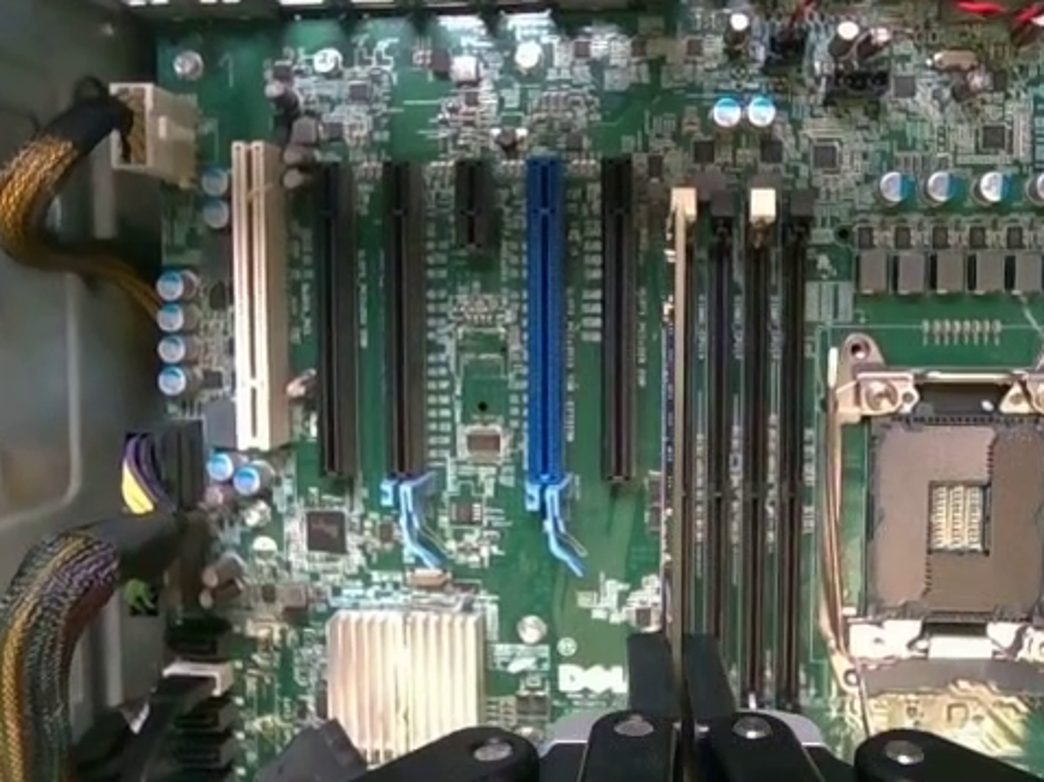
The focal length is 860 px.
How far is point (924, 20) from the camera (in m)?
0.237
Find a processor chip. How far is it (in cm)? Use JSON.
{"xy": [955, 553], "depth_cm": 24.3}
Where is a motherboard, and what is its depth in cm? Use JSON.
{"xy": [708, 313], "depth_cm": 24.4}
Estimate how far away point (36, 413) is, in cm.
21.5
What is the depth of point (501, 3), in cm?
24.1
